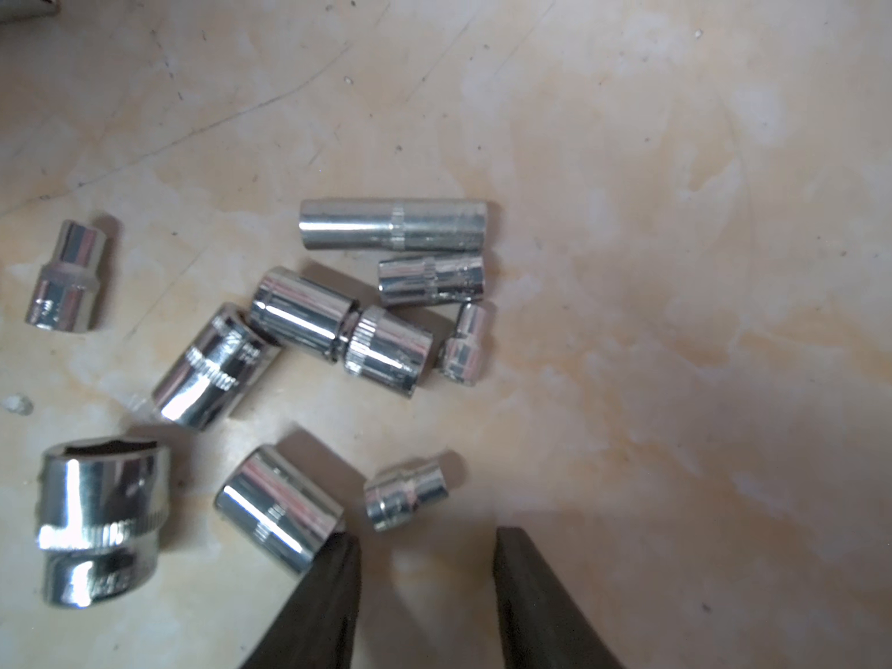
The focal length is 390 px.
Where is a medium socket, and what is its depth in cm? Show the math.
Location: (285, 510)
Edges: (234, 470), (323, 545)
Size in pixels = √((323 - 234)² + (545 - 470)²) = 116 px
Actual size ≈ 2.7 cm
Distance from the camera = focal length · actual size / size in pixels = 390 · 2.7 / 116 = 9.1 cm
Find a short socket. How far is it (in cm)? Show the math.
Location: (407, 491)
Edges: (365, 511), (442, 472)
Size in pixels = √((442 - 365)² + (511 - 472)²) = 86 px
Actual size ≈ 2.1 cm
Distance from the camera = focal length · actual size / size in pixels = 390 · 2.1 / 86 = 9.5 cm
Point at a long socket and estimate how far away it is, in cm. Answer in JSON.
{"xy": [391, 224], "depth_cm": 9.7}
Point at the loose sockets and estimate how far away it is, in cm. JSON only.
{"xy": [339, 331], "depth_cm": 9.2}
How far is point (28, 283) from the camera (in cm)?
10.6
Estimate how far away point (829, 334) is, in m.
0.103
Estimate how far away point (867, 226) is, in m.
0.104
